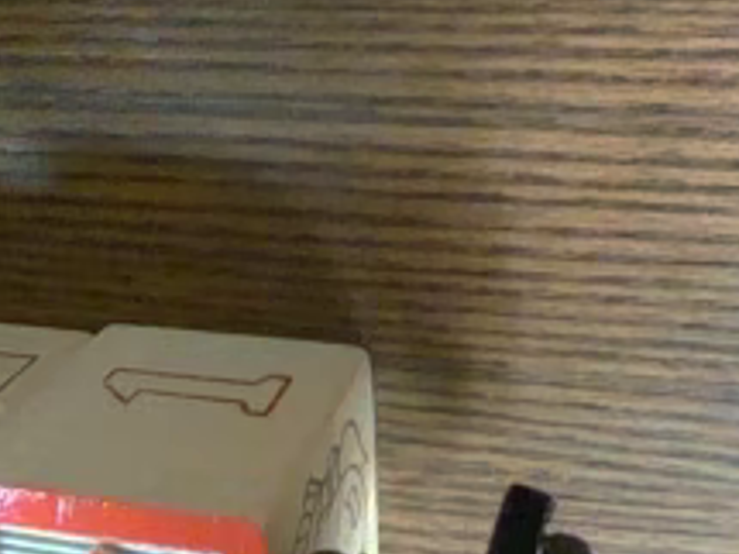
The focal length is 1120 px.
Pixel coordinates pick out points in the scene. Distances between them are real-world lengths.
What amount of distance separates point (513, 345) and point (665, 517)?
23 mm

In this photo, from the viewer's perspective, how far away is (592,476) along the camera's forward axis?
11.4 cm

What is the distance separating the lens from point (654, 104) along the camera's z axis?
98 mm

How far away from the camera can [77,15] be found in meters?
0.110

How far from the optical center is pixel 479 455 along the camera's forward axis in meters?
0.117

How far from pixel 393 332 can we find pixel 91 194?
0.035 metres

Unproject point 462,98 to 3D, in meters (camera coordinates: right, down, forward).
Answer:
(0.009, -0.017, 0.102)

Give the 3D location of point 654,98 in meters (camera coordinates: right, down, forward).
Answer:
(0.025, -0.016, 0.098)

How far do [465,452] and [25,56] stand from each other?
0.200 feet

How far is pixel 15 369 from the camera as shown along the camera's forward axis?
0.117 meters

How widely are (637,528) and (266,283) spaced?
45mm

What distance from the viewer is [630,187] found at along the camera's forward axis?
0.101m

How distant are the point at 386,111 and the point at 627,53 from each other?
0.075ft

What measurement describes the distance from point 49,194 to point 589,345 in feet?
0.191

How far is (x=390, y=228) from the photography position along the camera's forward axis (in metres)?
0.109

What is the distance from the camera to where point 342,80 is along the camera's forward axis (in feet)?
0.344

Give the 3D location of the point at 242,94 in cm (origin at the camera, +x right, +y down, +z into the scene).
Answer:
(-1.2, -1.8, 10.8)

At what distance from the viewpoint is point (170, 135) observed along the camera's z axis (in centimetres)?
11.2
